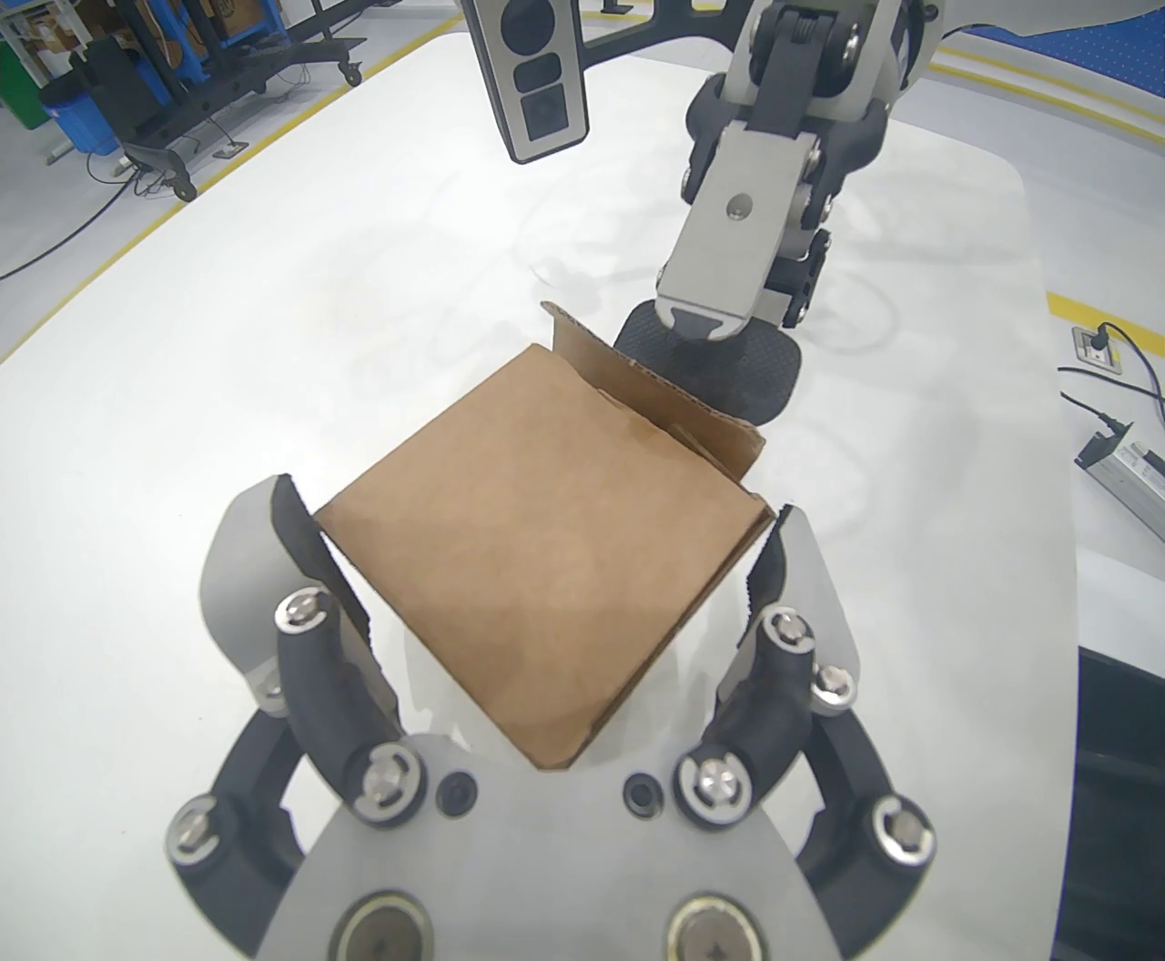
What's the actual width across the cardboard at pixel (552, 525) in cm? Leave out the unit.
9.2
